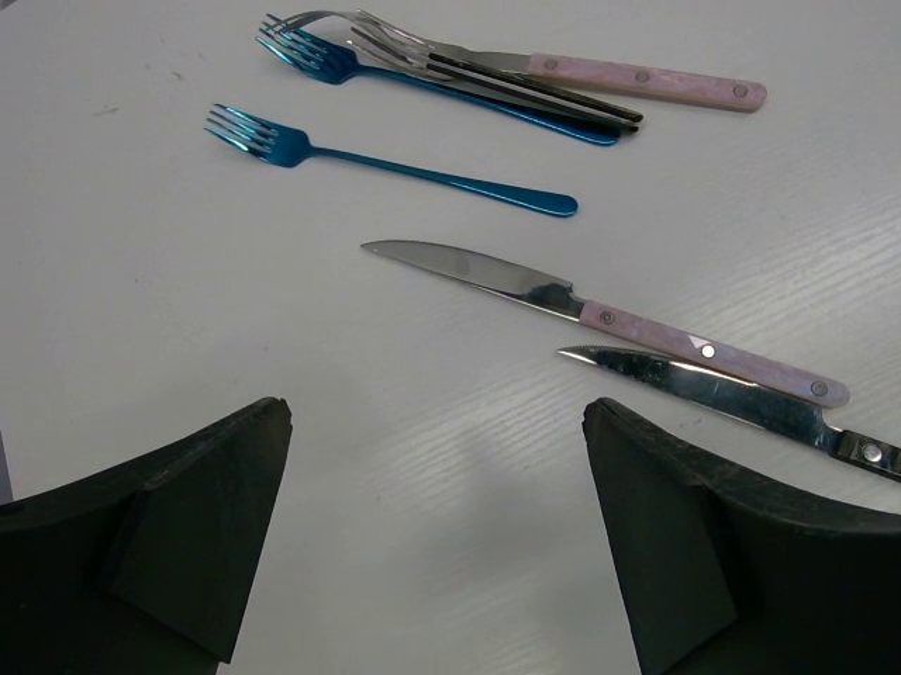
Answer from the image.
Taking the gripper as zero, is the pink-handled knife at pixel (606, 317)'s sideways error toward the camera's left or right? right
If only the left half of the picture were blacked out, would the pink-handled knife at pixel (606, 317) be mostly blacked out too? no
